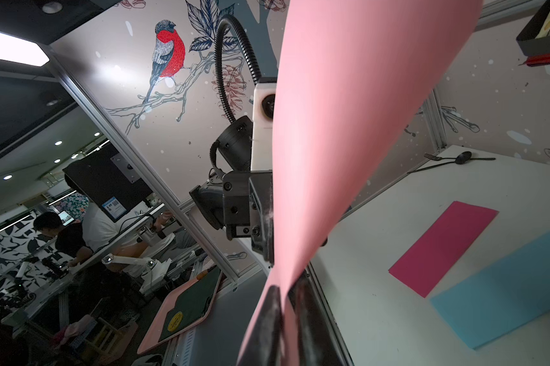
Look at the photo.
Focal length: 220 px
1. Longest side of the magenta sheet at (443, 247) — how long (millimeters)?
Maybe 296 millimeters.
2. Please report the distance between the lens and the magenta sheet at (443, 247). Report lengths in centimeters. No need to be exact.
Estimated at 57 centimeters.
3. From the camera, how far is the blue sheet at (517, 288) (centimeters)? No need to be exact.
Its depth is about 43 centimeters.
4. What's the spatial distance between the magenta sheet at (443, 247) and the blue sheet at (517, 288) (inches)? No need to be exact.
~6 inches
